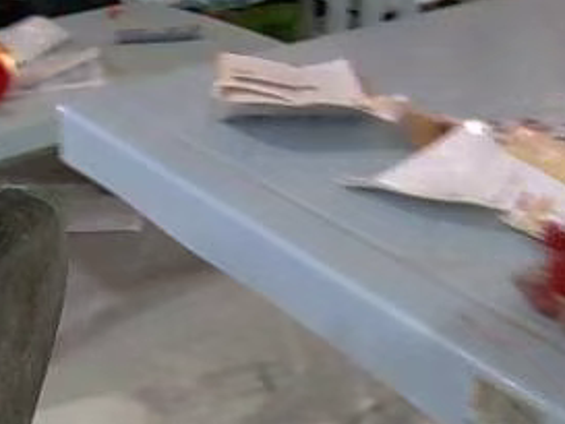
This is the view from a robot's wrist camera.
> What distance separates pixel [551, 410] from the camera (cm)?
Somewhere near 31.3 cm.
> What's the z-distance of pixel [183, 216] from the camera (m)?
0.480 m, roughly.
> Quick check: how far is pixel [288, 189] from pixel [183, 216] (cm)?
About 6.5 cm.
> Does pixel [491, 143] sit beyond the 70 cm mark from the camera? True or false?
false
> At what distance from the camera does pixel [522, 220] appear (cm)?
The depth is 41.4 cm.
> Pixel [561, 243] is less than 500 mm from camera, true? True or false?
true
